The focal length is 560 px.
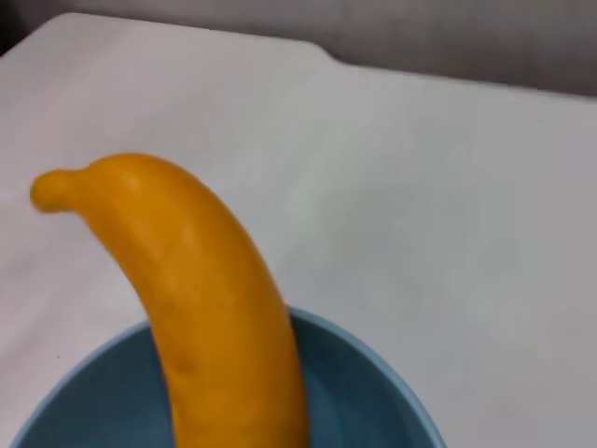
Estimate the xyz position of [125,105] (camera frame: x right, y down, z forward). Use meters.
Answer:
(-0.182, -0.121, 0.577)

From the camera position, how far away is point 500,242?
35.5cm

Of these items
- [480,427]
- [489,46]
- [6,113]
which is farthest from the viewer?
[6,113]

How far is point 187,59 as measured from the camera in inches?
24.18

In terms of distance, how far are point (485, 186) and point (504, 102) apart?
92 mm

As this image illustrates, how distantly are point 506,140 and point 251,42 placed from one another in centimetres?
30.9

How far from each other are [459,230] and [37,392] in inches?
11.30

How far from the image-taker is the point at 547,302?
32.0 centimetres

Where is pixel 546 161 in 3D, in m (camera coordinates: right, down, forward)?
(0.166, -0.044, 0.392)

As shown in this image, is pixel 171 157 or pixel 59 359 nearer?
pixel 59 359

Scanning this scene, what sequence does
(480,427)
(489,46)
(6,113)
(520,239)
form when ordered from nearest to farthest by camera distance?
1. (480,427)
2. (520,239)
3. (489,46)
4. (6,113)

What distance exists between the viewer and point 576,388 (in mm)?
285

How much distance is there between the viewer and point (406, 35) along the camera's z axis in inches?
20.08

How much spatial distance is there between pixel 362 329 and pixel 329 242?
0.074 meters

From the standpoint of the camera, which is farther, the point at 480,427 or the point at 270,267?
the point at 270,267

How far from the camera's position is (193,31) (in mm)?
655

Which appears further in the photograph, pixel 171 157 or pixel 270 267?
pixel 171 157

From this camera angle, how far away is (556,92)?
436 mm

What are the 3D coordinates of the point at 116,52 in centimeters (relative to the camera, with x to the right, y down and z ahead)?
(-22.1, -20.2, 66.6)

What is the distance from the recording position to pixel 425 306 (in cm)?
33.6

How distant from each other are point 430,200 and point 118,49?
0.455 m

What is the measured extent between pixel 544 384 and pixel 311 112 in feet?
0.971

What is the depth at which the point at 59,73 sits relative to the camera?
66.2cm
